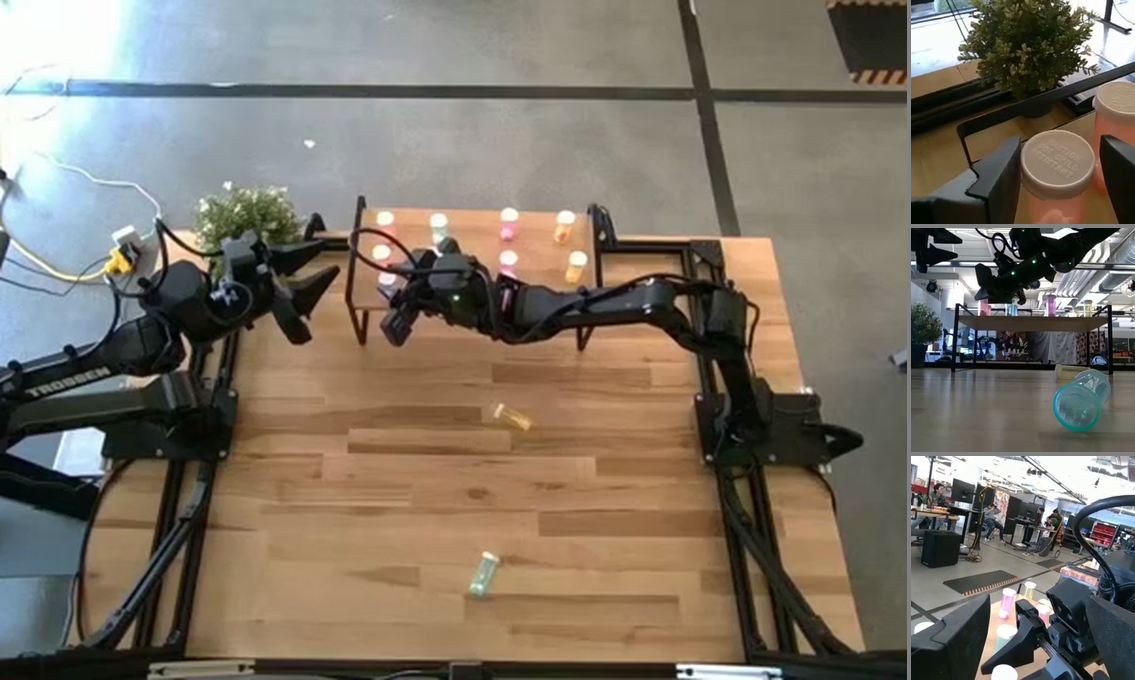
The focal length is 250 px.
**Question:** Less than 0.13 m from the camera: is that where the salmon-red bottle at x=1055, y=183 is?
[a] Yes [b] No
**Answer:** a

**Question:** What distance separates point x=1130, y=106 from the camera?
[a] 0.054 m [b] 0.108 m
**Answer:** b

**Question:** Estimate how far from the lens point x=944, y=135 is.
[a] 0.402 m [b] 0.254 m
**Answer:** a

